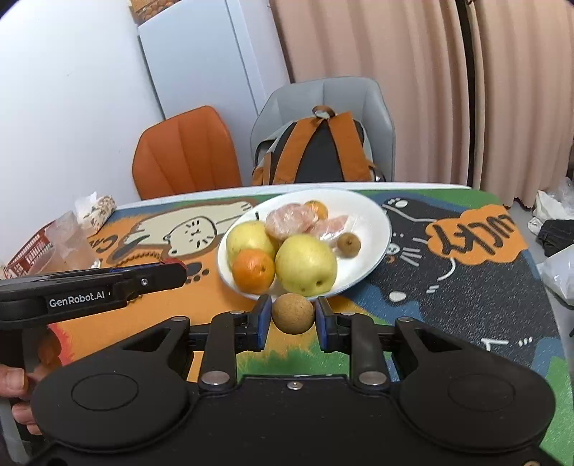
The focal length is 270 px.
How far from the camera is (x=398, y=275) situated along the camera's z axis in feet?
0.90

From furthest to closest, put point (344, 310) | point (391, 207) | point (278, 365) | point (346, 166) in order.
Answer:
point (346, 166) > point (391, 207) > point (344, 310) > point (278, 365)

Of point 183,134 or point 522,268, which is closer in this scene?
point 522,268

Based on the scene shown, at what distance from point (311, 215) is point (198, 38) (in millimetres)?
1036

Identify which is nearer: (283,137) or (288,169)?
(288,169)

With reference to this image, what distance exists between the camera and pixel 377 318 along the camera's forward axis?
0.785 feet

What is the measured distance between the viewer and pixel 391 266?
0.943 ft

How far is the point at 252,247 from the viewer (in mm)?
273

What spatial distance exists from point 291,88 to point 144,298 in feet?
2.56

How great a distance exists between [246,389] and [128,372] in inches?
1.20

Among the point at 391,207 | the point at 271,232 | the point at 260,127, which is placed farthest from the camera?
the point at 260,127

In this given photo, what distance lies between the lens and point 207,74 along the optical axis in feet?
3.06

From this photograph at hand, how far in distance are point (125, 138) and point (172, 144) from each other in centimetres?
22.1

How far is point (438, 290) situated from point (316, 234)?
0.502ft

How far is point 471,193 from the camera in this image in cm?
36.1

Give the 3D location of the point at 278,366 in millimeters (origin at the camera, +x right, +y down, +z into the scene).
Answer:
(-15, 117, 221)

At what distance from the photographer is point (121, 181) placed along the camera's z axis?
93.0 cm

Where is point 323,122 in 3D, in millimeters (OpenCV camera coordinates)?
(81, -327, 714)

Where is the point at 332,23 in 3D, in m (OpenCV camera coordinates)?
(0.191, -1.095, 1.036)

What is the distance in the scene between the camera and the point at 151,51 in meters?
0.88

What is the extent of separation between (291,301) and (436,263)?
0.21 metres

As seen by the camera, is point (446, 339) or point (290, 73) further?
point (290, 73)

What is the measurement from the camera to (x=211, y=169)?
106.0cm
